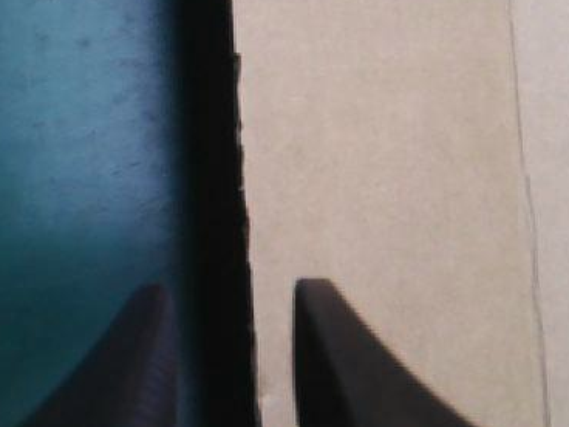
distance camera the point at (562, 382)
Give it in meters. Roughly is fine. 0.23 m
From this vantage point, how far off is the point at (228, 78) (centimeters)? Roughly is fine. 18 cm
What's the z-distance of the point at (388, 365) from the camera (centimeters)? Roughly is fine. 9 cm
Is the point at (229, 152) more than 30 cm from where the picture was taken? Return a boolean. False
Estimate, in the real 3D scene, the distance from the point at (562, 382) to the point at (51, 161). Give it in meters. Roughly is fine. 0.16 m
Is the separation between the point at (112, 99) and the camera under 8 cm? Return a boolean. False
